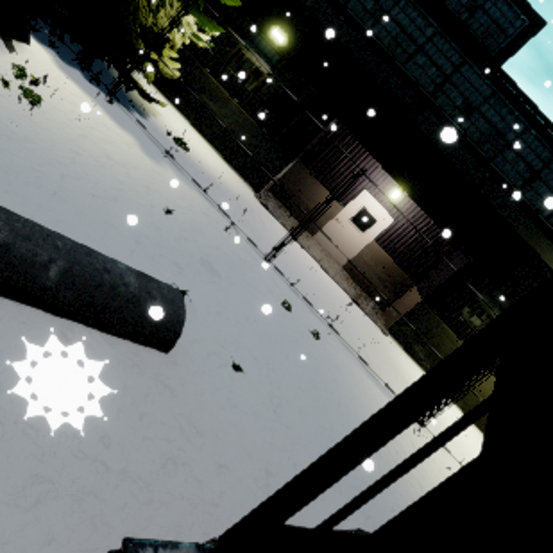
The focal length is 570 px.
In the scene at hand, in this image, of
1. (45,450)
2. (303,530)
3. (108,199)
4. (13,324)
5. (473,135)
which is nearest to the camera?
(303,530)

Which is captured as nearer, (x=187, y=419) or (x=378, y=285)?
(x=187, y=419)

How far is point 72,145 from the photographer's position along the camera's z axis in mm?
9360

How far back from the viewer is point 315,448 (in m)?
8.51

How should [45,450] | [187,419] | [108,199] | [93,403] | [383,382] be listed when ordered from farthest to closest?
[383,382] > [108,199] > [187,419] > [45,450] > [93,403]

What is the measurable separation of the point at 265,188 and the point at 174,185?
44.6 ft

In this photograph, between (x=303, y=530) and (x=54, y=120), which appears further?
(x=54, y=120)

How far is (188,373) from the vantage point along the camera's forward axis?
716 cm

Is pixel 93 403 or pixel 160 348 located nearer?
pixel 93 403

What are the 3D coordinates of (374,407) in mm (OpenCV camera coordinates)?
(2048, 2704, 12123)

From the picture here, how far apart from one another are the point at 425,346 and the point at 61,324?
14.6 m

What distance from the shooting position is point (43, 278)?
5.61 metres

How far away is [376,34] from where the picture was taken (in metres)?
16.8

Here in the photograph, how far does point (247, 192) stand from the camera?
17.5 m

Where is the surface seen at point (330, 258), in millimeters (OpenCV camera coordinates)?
(1867, -646, 19972)

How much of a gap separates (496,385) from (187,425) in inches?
168

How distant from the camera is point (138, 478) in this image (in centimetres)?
519

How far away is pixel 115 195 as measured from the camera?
9.28m

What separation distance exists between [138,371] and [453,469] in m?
9.60

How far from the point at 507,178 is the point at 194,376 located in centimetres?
1349

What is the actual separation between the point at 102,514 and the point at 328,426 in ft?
17.6

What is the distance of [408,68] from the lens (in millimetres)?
16907

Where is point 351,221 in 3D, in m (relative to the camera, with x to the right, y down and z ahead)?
(2.64, -1.97, 20.08)
